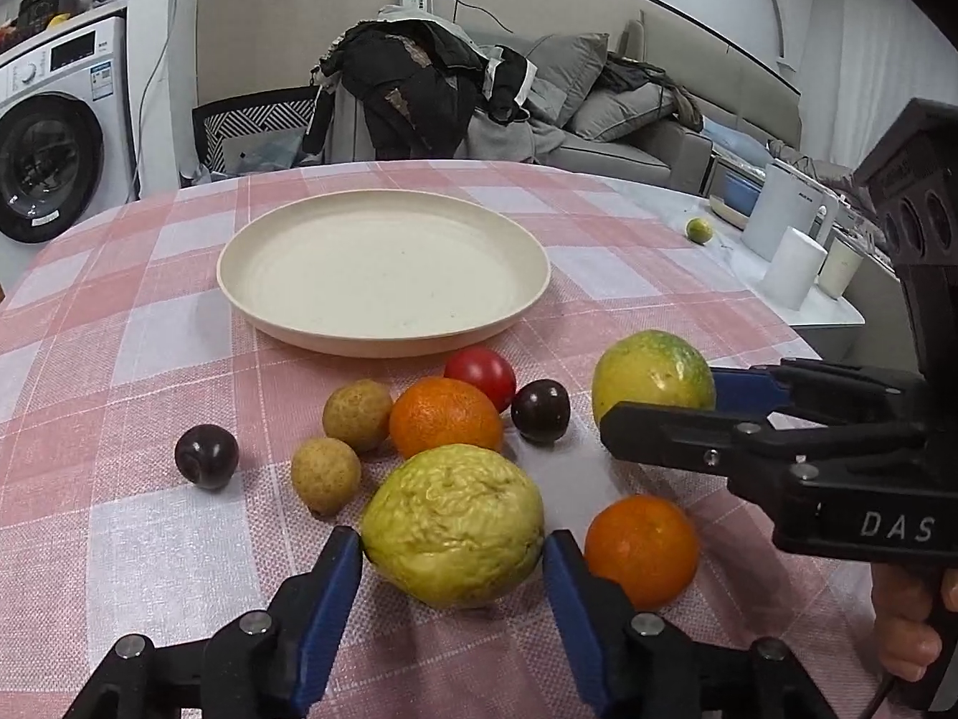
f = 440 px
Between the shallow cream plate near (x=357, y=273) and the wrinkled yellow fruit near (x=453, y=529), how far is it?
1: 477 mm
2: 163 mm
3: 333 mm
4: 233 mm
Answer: 4: 233 mm
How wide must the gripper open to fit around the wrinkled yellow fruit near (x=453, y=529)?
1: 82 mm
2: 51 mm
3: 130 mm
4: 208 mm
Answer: 2: 51 mm
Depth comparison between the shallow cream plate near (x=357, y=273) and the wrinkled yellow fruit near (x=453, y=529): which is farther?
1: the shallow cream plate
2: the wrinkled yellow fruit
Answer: 1: the shallow cream plate
